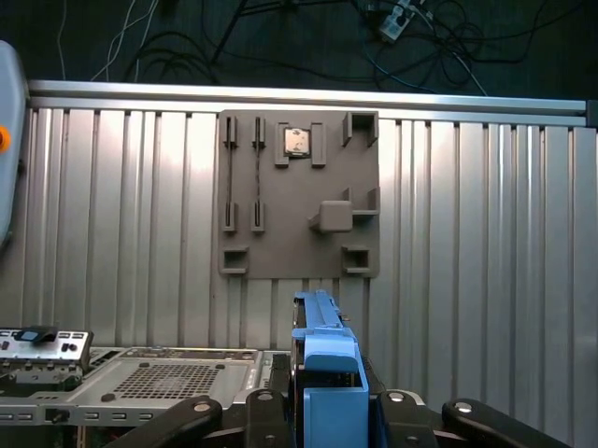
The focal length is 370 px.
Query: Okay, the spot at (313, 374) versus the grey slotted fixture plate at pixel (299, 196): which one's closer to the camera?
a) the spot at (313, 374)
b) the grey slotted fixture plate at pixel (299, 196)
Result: a
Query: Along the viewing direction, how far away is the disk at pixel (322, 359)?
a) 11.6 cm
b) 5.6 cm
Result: a
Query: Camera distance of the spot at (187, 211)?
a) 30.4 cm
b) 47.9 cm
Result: b
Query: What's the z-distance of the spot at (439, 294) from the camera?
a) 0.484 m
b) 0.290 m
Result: a
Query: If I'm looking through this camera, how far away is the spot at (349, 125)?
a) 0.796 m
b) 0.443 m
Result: b
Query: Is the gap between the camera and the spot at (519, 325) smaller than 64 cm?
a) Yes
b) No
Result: a
